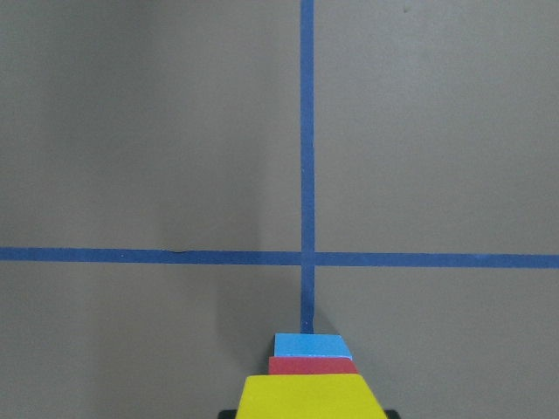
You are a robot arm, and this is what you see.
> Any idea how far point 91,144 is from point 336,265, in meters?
0.203 m
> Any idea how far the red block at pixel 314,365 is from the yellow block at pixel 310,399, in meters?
0.077 m
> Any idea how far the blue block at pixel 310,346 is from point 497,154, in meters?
0.194 m
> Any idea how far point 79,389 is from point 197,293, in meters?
0.112 m
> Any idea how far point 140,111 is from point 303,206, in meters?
0.141 m
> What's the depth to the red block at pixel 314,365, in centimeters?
23.4 cm
